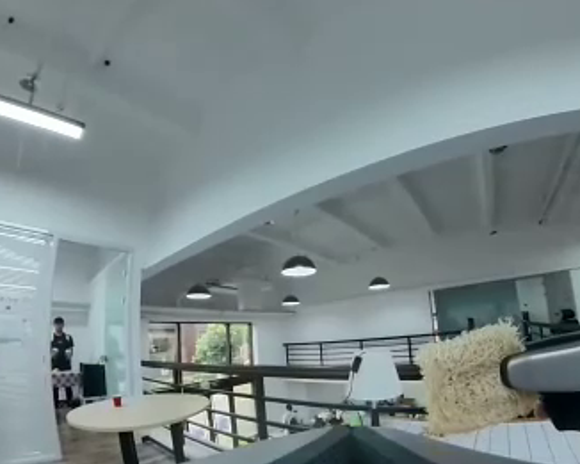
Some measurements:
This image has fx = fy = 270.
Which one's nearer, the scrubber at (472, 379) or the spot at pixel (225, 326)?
the scrubber at (472, 379)

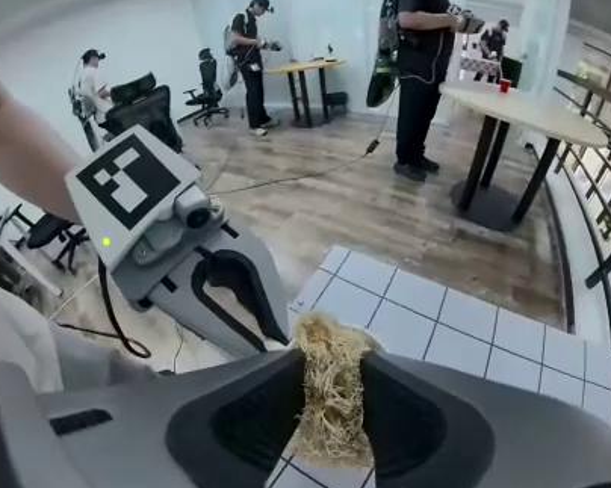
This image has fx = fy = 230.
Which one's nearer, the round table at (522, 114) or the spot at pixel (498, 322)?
the spot at pixel (498, 322)

